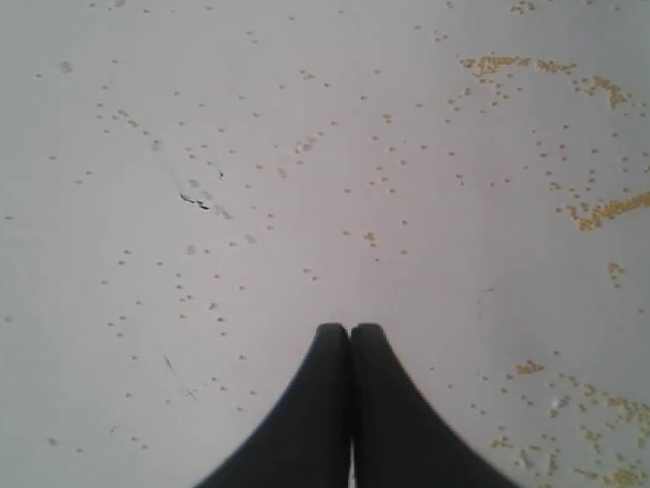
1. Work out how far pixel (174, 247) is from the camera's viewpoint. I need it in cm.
25.3 cm
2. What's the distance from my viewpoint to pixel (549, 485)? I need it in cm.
22.9 cm
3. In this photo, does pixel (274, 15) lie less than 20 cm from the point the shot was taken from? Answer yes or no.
no
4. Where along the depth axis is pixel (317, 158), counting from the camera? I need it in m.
0.246 m
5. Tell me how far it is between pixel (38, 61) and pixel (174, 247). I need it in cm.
10.8 cm
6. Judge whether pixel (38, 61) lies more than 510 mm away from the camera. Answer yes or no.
no
